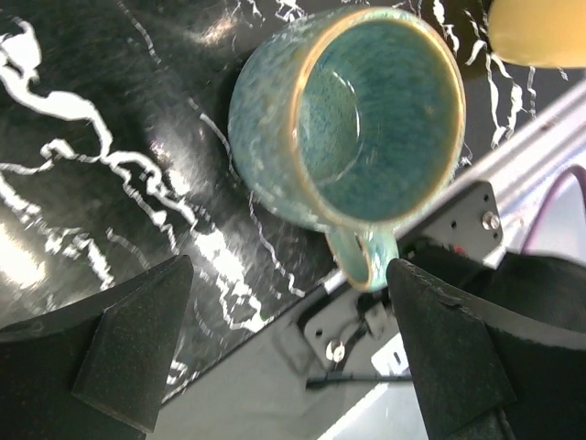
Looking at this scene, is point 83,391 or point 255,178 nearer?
point 83,391

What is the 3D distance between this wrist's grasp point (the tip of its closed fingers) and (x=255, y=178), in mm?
47

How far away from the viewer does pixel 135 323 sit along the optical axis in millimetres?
98

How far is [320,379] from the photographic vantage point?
0.276 metres

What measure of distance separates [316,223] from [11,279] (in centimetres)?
15.6

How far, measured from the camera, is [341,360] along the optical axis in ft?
0.894

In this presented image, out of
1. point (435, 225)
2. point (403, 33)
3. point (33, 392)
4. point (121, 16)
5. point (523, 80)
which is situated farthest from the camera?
point (523, 80)

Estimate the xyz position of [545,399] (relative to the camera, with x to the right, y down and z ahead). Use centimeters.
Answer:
(4.3, 3.0, 6.0)

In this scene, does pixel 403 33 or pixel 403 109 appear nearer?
pixel 403 33

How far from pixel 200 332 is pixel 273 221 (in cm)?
8.5

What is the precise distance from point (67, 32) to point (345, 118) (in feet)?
0.507

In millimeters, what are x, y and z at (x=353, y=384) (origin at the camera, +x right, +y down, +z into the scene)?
(49, 132, 292)

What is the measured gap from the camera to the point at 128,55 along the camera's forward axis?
0.178 metres

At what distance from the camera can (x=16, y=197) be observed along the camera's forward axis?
6.76 inches

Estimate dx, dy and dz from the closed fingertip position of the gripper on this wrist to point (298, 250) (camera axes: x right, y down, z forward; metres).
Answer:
(0.004, -0.001, 0.096)

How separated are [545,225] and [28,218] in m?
0.430

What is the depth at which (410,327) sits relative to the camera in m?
0.126

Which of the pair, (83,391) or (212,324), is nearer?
(83,391)

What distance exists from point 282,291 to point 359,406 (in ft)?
0.448

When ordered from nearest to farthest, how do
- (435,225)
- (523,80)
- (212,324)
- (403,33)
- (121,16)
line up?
(403,33) < (121,16) < (212,324) < (435,225) < (523,80)

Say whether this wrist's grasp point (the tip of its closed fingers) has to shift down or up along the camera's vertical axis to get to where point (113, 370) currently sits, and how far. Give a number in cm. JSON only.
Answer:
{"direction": "down", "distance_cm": 1.7}

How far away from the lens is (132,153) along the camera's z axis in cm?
18.9

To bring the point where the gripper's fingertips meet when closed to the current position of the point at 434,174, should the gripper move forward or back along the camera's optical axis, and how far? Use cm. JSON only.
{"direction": "forward", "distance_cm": 2.5}

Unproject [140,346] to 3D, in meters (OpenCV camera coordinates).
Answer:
(-0.044, 0.035, 0.102)

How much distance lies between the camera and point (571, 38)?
0.224 meters

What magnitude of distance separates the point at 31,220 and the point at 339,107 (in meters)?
0.182

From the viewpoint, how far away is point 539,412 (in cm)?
6.3
